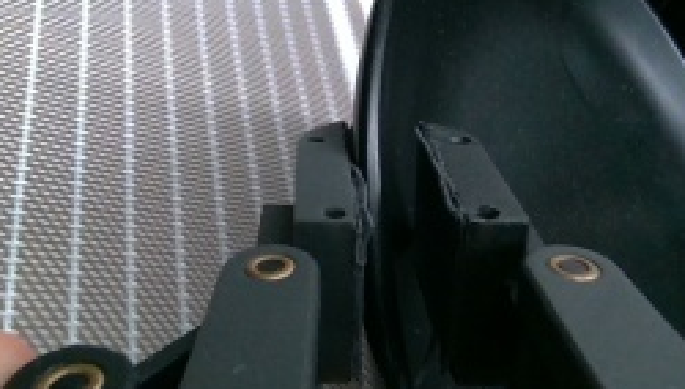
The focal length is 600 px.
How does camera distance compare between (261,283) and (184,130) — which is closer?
(261,283)

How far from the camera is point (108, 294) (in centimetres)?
13.6

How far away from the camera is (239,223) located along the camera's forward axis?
0.552ft

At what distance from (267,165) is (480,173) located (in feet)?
0.354

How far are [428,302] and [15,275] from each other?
0.089 m

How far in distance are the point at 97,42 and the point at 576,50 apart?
0.155 metres

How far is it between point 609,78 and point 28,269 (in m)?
0.190

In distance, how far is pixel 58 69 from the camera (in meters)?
0.156

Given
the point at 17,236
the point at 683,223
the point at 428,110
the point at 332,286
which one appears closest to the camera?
the point at 332,286

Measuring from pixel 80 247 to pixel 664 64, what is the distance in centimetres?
20.7

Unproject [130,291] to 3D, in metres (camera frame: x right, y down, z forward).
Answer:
(-0.049, 0.022, 0.140)

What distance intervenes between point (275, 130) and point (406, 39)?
0.217 ft

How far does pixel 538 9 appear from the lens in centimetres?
19.1

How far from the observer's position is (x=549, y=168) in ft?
0.613

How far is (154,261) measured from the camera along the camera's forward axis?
0.147m

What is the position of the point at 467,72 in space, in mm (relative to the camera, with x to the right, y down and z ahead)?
(36, -35, 170)

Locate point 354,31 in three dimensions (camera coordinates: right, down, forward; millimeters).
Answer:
(5, -72, 257)

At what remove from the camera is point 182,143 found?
0.170 metres

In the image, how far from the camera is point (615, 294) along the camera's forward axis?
0.065 m

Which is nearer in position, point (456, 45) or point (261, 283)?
point (261, 283)

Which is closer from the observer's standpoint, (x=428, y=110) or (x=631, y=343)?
(x=631, y=343)

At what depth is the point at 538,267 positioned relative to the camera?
70mm

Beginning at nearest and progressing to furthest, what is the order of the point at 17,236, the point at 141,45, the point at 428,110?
the point at 17,236
the point at 428,110
the point at 141,45
